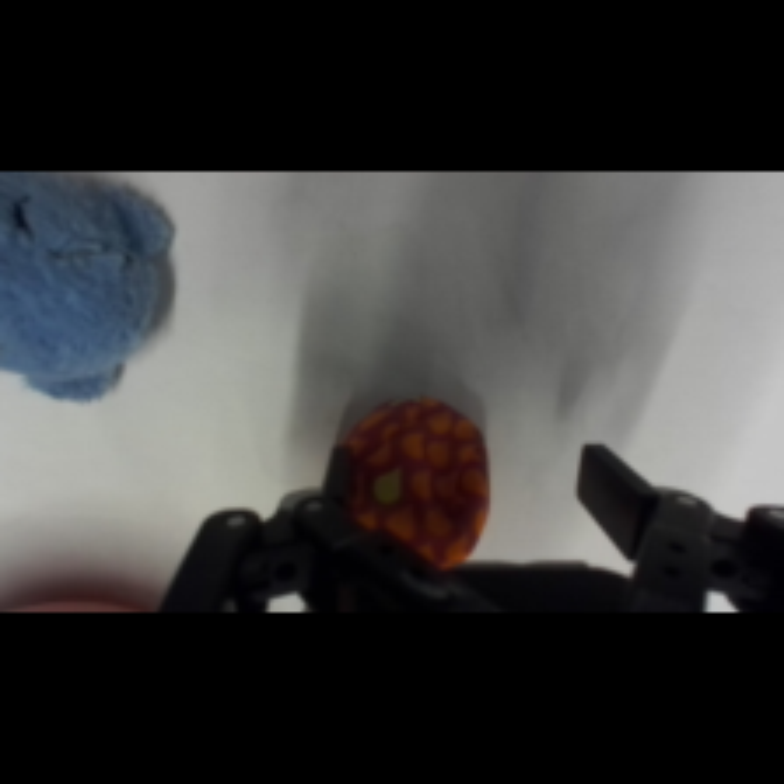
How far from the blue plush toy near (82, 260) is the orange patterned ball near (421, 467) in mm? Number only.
123

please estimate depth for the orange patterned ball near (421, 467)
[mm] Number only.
142

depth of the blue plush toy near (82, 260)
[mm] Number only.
128

